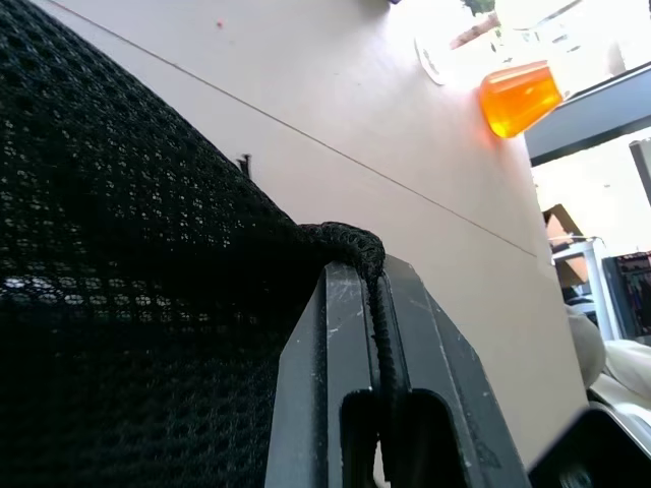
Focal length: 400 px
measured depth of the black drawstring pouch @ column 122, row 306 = 9.2 cm
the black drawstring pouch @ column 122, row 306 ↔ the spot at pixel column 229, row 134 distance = 13.3 cm
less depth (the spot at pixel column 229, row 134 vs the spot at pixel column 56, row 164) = the spot at pixel column 56, row 164
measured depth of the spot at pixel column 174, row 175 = 8.3 cm
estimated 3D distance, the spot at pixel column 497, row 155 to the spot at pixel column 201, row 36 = 46.5 cm
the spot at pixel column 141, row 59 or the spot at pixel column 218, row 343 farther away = the spot at pixel column 141, row 59
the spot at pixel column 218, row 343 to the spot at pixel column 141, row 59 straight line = 14.3 cm
